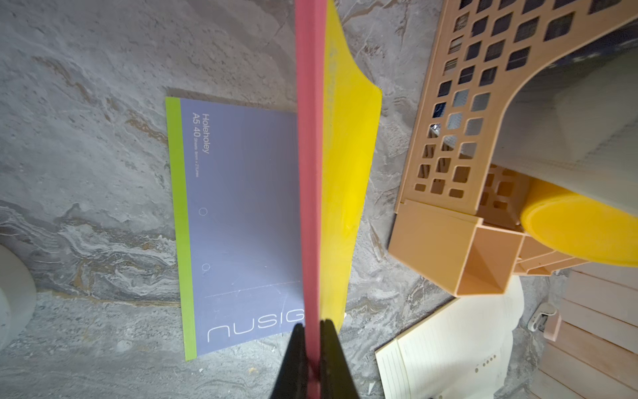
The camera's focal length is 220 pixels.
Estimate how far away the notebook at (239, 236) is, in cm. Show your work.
Physical size ≈ 21.3 cm
Endpoints: (230, 105), (247, 341)
Size in pixels = √((247 − 230)² + (341 − 105)²) = 237 px
Depth = focal length × physical size ÷ size in pixels = 220 × 21.3 ÷ 237 = 19.8 cm
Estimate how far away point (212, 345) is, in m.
0.216
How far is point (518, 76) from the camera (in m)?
0.176
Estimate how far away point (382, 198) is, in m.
0.264
